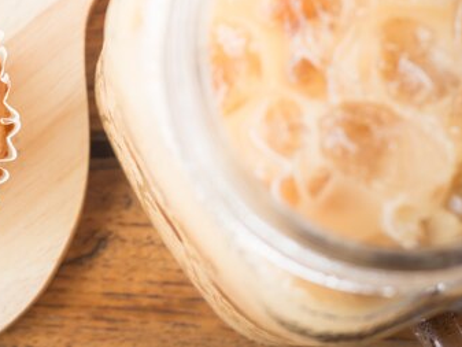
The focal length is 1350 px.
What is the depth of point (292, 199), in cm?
21.9
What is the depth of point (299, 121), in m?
0.220
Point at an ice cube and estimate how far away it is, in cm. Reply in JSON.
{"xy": [233, 65], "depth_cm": 22.2}
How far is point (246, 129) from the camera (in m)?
0.222
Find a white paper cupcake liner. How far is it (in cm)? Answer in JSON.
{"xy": [7, 121], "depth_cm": 27.3}
